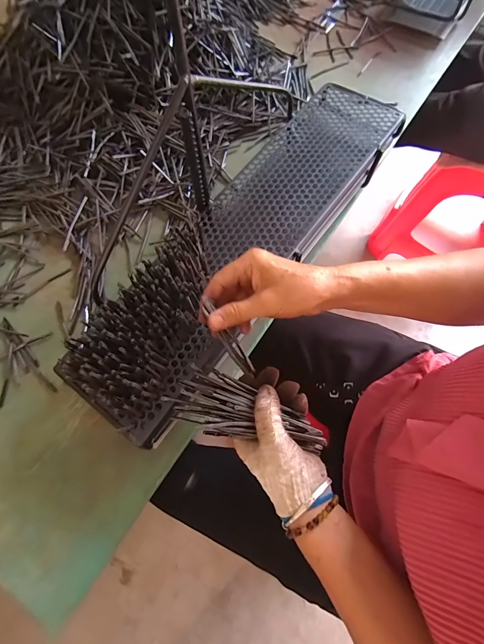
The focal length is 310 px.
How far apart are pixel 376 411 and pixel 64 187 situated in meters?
0.60

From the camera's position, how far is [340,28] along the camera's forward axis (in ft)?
2.31

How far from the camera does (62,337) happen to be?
453 mm

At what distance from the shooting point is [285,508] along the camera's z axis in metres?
0.28

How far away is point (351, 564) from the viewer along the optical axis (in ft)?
0.88

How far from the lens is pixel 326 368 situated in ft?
1.53

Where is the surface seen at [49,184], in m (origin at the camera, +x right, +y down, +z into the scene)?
(-0.336, -0.241, 0.541)

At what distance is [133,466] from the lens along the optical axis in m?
0.39

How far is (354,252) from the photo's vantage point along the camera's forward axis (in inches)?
47.16

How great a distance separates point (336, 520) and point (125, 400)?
233 mm

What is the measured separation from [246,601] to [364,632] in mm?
805

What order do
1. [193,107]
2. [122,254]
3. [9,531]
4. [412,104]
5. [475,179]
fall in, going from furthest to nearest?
1. [475,179]
2. [412,104]
3. [122,254]
4. [9,531]
5. [193,107]

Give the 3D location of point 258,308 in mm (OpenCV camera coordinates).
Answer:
(15, -12, 283)

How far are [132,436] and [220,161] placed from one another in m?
0.48

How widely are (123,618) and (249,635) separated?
1.093 feet

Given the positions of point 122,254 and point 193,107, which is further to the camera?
point 122,254

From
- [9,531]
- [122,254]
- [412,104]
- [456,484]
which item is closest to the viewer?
[456,484]

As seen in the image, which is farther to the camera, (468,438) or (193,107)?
(193,107)

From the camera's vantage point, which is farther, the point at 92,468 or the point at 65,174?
the point at 65,174

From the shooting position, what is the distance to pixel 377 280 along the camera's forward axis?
0.29 m

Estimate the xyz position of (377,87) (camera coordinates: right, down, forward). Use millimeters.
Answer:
(281, -485, 641)

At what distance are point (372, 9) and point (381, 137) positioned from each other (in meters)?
0.51

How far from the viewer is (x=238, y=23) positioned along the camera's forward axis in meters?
0.63
